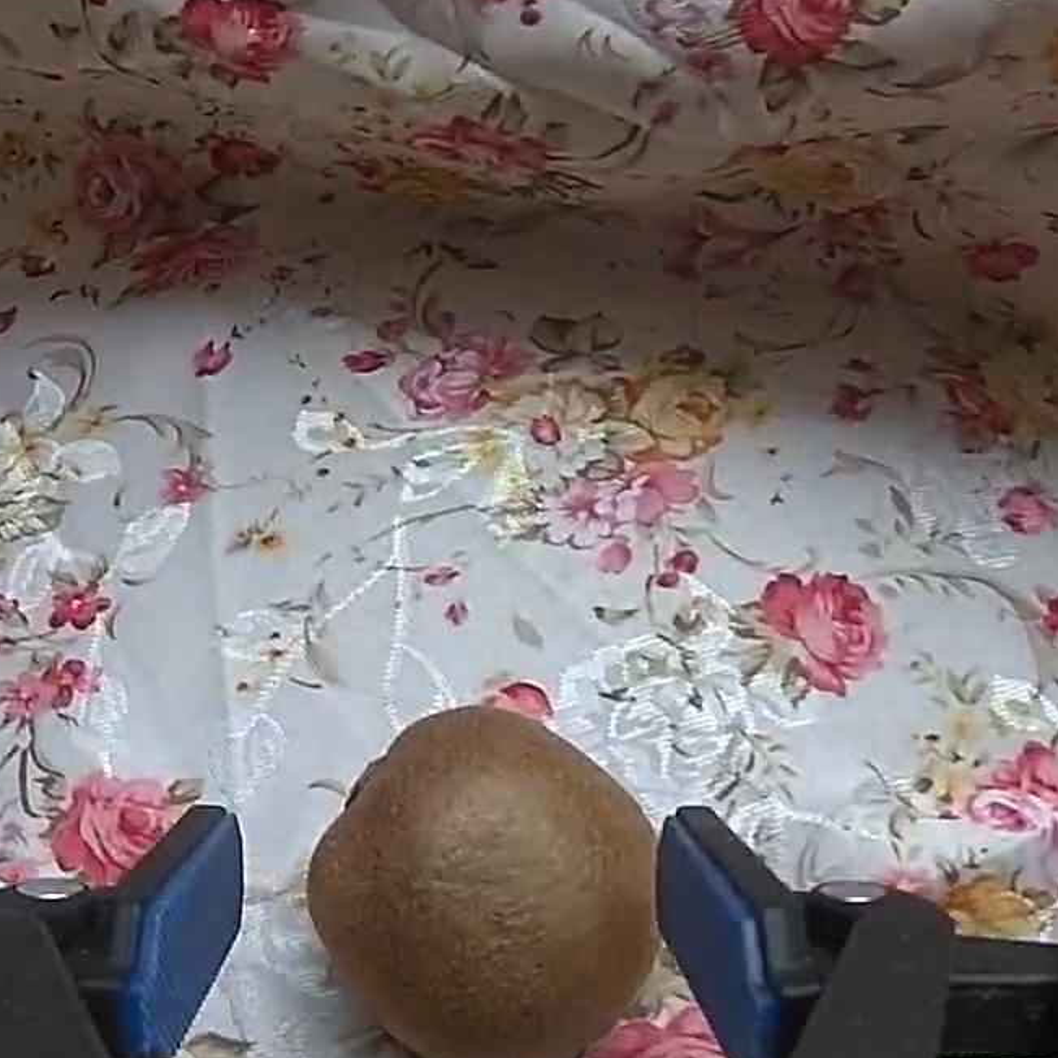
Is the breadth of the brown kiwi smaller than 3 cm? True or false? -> false
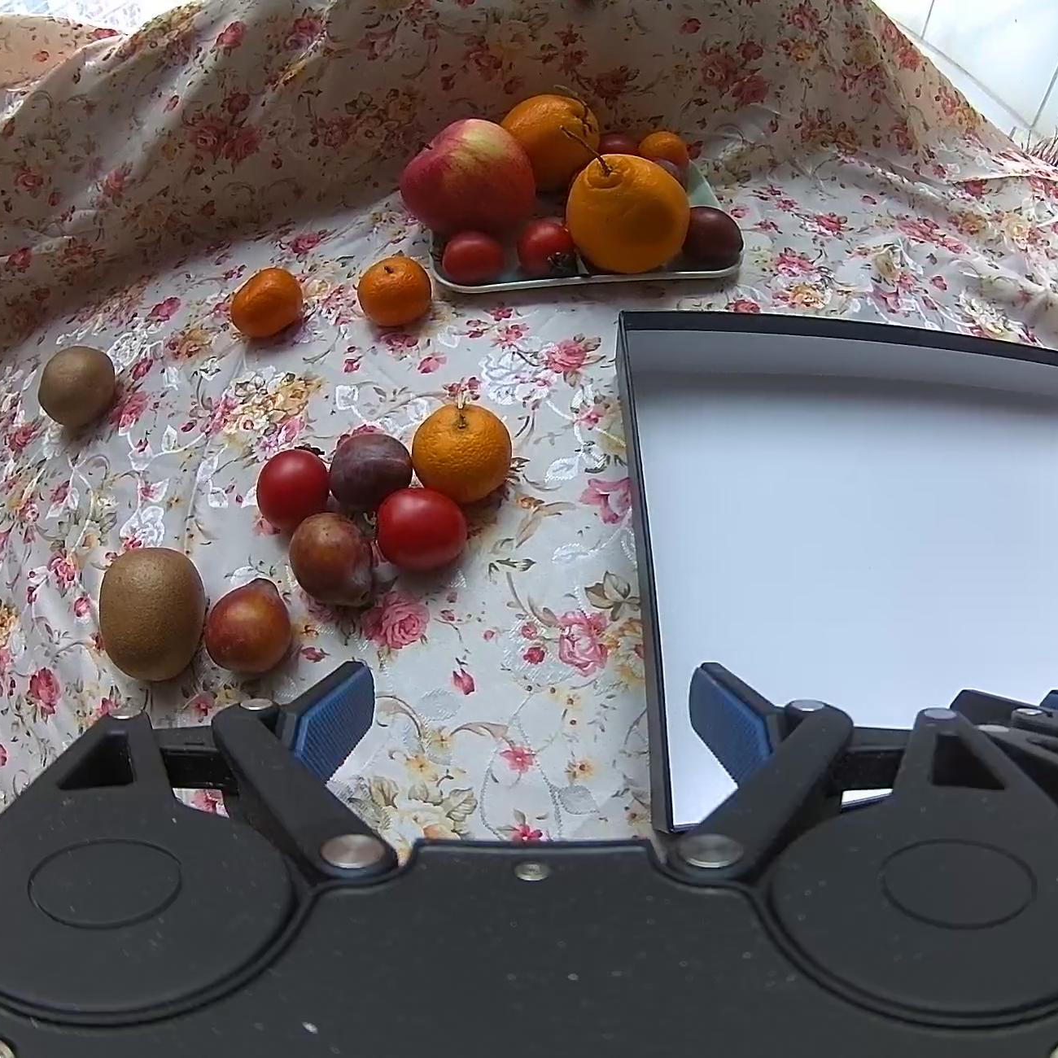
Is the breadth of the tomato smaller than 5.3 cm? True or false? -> true
